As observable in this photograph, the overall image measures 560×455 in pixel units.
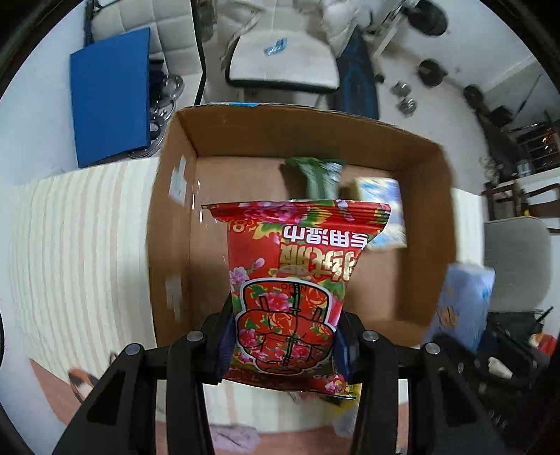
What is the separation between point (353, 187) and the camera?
252 mm

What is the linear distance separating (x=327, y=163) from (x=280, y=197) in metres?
0.075

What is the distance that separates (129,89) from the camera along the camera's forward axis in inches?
16.35

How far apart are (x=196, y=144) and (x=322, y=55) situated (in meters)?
0.767

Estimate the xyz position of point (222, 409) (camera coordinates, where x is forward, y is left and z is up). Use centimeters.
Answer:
(24.3, 9.3, -28.5)

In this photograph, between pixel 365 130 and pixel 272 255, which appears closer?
pixel 272 255

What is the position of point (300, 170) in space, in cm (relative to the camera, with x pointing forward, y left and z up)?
(28.5, -2.8, 7.7)

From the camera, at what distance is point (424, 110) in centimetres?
119.0

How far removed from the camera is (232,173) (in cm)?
27.5

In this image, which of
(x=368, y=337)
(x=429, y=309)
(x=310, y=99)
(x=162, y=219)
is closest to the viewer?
(x=368, y=337)

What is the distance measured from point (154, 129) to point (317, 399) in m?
0.789

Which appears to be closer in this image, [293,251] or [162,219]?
[293,251]

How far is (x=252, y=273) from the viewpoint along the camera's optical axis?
0.084m

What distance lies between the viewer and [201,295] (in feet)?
0.834

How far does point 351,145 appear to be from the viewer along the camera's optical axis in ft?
0.794

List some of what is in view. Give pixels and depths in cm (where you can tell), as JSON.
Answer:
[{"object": "red floral wet-wipe pack", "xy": [293, 281], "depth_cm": 8.1}, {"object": "blue folder", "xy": [110, 94]}, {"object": "open cardboard box", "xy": [413, 147], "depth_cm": 22.1}, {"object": "white chair", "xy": [283, 62], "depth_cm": 62.4}, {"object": "grey chair", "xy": [515, 260]}]

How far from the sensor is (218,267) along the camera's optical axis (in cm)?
26.2

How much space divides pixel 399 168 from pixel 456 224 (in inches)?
5.05
